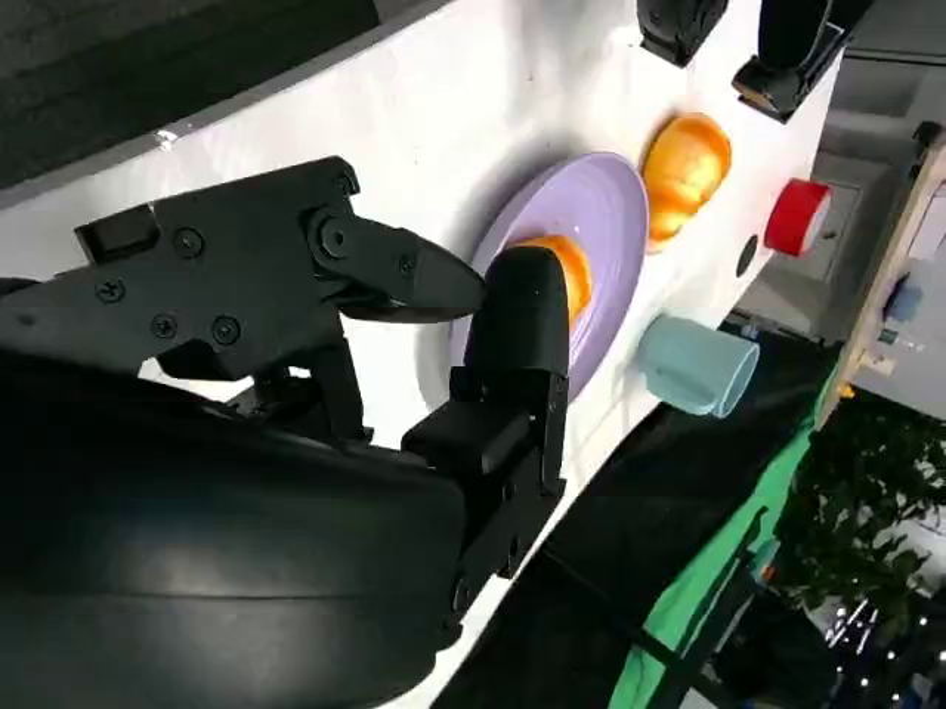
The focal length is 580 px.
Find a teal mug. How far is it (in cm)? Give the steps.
Pixel: (695, 368)
Edge pixels: (637, 349), (747, 386)
Apparent size = sqrt((747 - 637)^2 + (386 - 349)^2) = 116 px
Physical size: about 11.3 cm
Depth = focal length * physical size / apparent size = 580 * 11.3 / 116 = 56.5 cm
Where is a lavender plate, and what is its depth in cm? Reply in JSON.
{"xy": [599, 238], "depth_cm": 40.2}
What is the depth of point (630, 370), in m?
0.586
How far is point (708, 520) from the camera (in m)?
0.953
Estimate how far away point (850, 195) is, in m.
1.867
